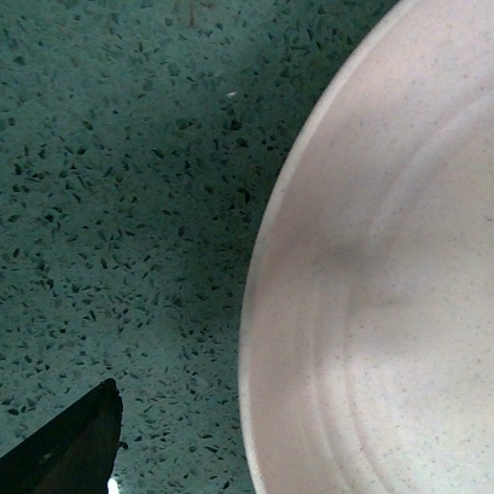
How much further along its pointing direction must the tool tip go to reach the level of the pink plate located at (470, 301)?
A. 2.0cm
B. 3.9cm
B
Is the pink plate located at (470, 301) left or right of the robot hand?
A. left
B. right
B
